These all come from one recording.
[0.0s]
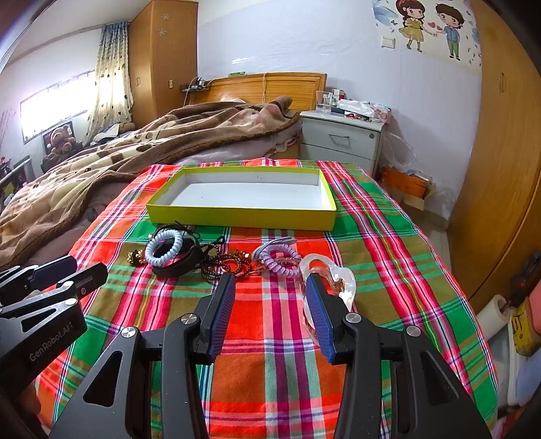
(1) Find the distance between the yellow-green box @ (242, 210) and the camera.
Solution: about 0.264 m
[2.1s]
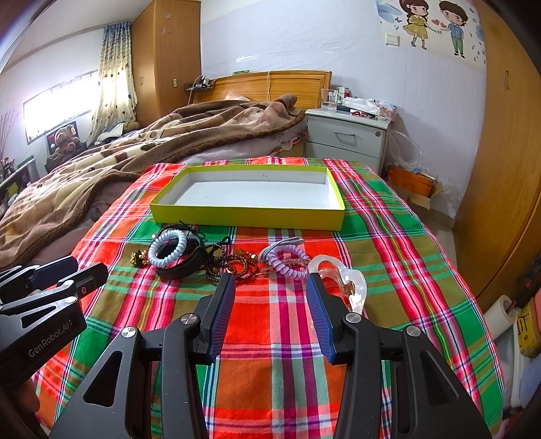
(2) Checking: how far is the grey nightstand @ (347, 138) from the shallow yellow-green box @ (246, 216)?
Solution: about 0.808 m
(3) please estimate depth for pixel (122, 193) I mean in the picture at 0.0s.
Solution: about 0.378 m
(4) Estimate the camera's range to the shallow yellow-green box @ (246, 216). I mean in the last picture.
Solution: about 0.264 m
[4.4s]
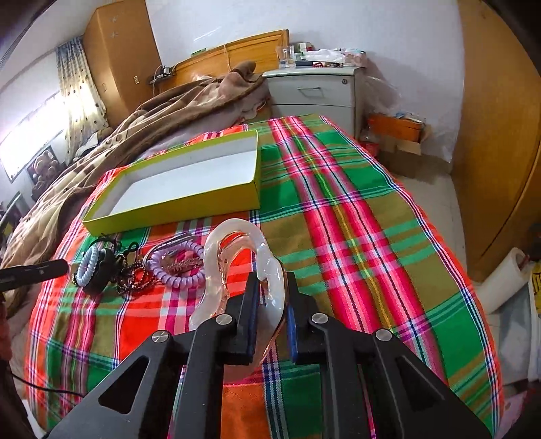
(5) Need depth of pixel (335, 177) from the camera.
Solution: about 0.229 m
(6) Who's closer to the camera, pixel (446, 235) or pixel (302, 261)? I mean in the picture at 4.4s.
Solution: pixel (302, 261)
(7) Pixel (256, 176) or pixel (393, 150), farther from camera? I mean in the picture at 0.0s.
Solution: pixel (393, 150)
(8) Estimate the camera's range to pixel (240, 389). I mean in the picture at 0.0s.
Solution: about 0.121 m
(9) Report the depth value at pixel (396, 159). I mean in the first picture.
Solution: about 0.978 m
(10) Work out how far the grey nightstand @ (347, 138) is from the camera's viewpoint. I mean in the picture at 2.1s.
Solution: about 0.850 m
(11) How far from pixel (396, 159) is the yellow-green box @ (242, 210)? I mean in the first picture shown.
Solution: about 1.099 m
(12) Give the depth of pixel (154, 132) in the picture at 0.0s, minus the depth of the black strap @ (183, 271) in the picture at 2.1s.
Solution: 0.784 m
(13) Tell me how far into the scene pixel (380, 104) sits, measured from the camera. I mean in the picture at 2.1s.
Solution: about 0.911 m
